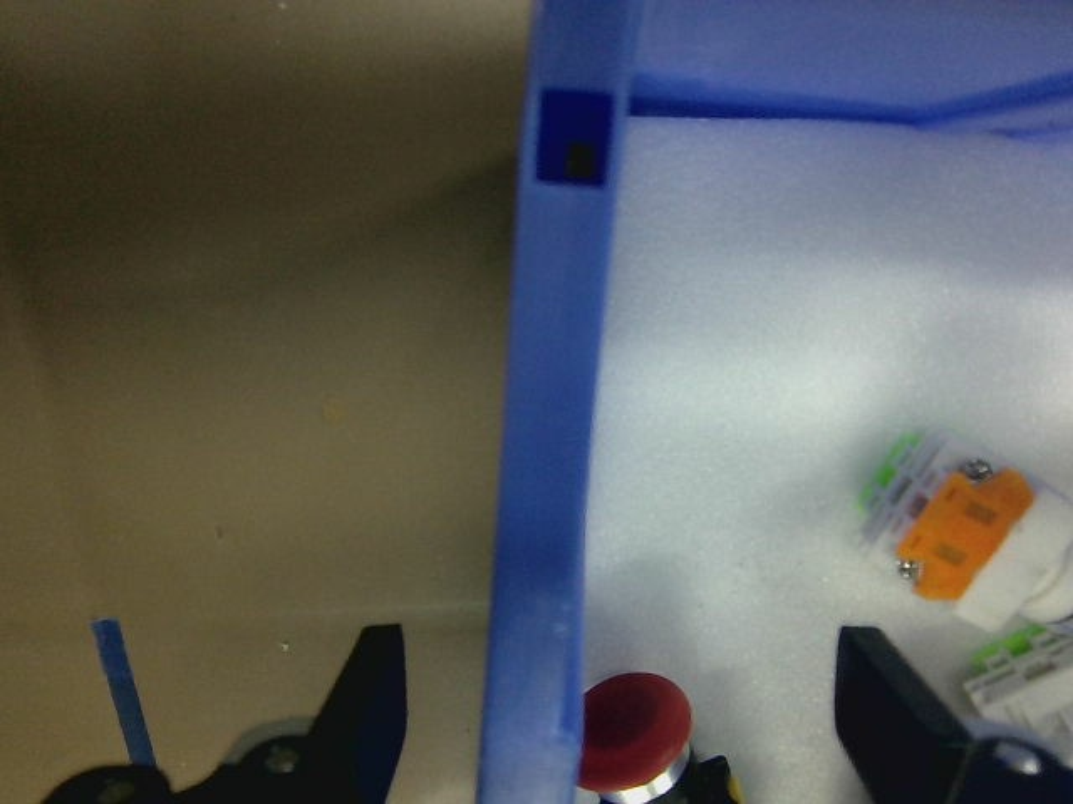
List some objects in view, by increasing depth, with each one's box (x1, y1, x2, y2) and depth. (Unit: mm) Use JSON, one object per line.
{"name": "blue plastic bin", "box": [479, 0, 1073, 804], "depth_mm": 138}
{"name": "orange and white connector", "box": [862, 432, 1073, 633], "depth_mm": 180}
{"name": "white green connector", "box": [964, 628, 1073, 764], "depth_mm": 205}
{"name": "red push button", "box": [578, 673, 692, 792], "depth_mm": 207}

